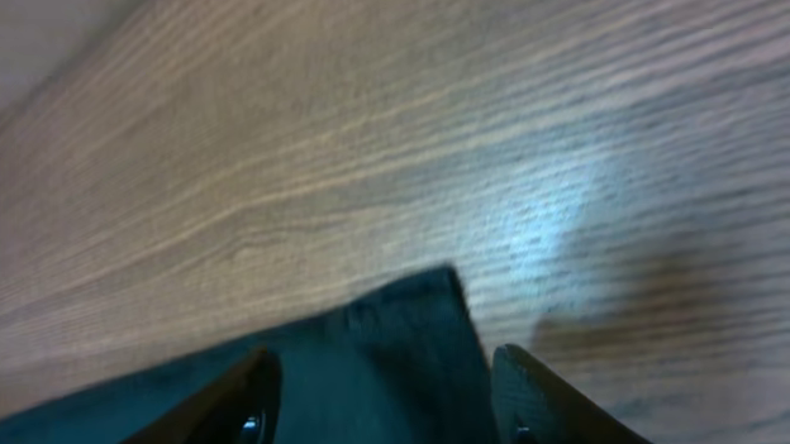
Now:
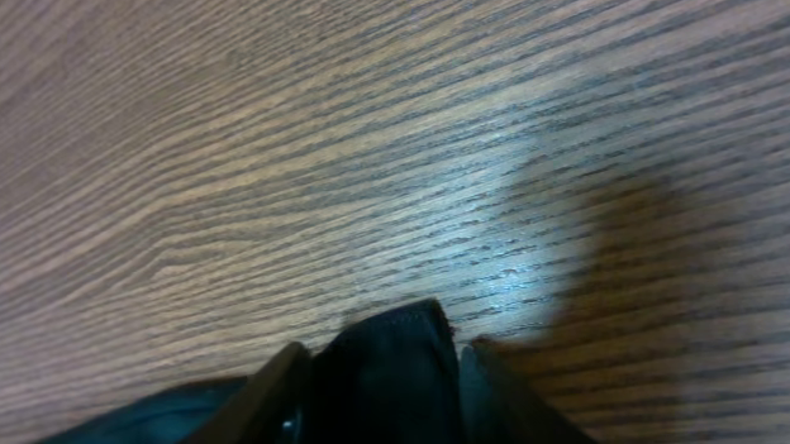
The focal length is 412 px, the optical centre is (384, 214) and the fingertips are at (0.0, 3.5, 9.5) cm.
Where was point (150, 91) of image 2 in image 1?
[236, 125]
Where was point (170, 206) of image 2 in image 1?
[249, 207]
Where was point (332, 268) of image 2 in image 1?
[359, 251]
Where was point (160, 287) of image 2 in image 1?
[240, 264]
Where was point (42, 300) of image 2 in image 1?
[153, 272]
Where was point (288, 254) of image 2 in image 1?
[330, 242]
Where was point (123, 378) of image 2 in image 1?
[211, 328]
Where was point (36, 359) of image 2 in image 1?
[147, 315]
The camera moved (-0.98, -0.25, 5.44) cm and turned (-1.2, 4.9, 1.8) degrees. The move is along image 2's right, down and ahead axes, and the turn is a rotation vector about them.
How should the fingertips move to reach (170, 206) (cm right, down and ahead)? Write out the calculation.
Same point in image 1: (249, 207)
Lens distortion: small
With the camera's turn undone = (249, 207) rotated by (1.2, -4.9, -1.8) degrees = (208, 203)
Disparity in x = 208 − 170 = 38 px
Pixels from centre = 208 − 384 = -176 px
Depth = (focal length × move right − pixels from centre × move ahead) ÷ disparity = (412 × (-0.98) − (-176) × 5.44) ÷ 38 = (-403.76 − (-957.44)) ÷ 38 = 553.68 ÷ 38 = 14.6 cm
Right of the camera = (x − centre x) × depth ÷ focal length = (170 − 384) × 14.6 ÷ 412 = -7.6 cm
Down from the camera = (y − centre y) × depth ÷ focal length = (206 − 214) × 14.6 ÷ 412 = -0.3 cm
Offset = (right, down, depth) − fingertips = (-7.6, -0.3, 14.6) − (0.0, 3.5, 9.5) = (-7.6, -3.8, 5.1) cm
Is that point where the fingertips would close? no
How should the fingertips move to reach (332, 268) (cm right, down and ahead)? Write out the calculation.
Same point in image 1: (359, 251)
Lens distortion: small
With the camera's turn undone = (359, 251) rotated by (1.2, -4.9, -1.8) degrees = (324, 244)
Disparity in y = 244 − 268 = -24 px
Pixels from centre = 244 − 214 = 30 px
Depth = (focal length × move down − pixels from centre × move ahead) ÷ disparity = (412 × (-0.25) − 30 × 5.44) ÷ (-24) = (-103 − 163.2) ÷ (-24) = -266.2 ÷ (-24) = 11.1 cm
Right of the camera = (x − centre x) × depth ÷ focal length = (332 − 384) × 11.1 ÷ 412 = -1.4 cm
Down from the camera = (y − centre y) × depth ÷ focal length = (268 − 214) × 11.1 ÷ 412 = 1.5 cm
Offset = (right, down, depth) − fingertips = (-1.4, 1.5, 11.1) − (0.0, 3.5, 9.5) = (-1.4, -2.0, 1.6) cm
Is that point where the fingertips would close? no
